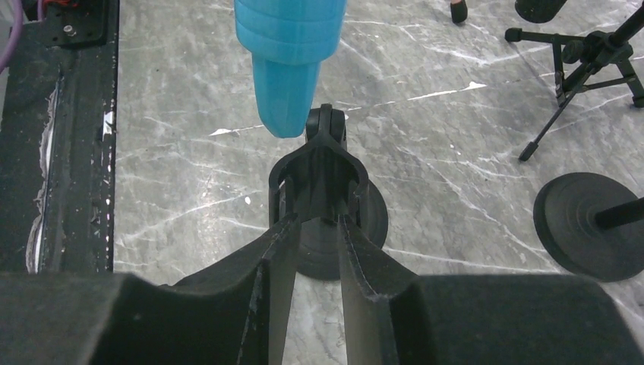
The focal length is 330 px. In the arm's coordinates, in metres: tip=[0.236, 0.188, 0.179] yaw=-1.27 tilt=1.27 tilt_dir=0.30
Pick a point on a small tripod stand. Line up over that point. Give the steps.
Small tripod stand: pixel (602, 49)
Where the gripper would land: (319, 271)
Gap right in the image ≈ 0.265 m
Gap up in the image ≈ 0.194 m
Image right, in the arm's axes = (cos(yaw), sin(yaw)) = (cos(-1.27), sin(-1.27)) = (0.296, -0.955)
Image up, in the arm's axes = (-sin(yaw), cos(yaw)) = (0.955, 0.296)
Move = gap right * image right + gap up * image up = 0.265 * (0.296, -0.955) + 0.194 * (0.955, 0.296) = (0.264, -0.196) m
Goal = tip + move = (0.236, 0.188) + (0.264, -0.196) = (0.500, -0.008) m
Distance to move = sqrt(0.264^2 + (-0.196)^2) = 0.329 m
Lined up before the move (within 0.02 m)? 0.329 >= 0.02, so no
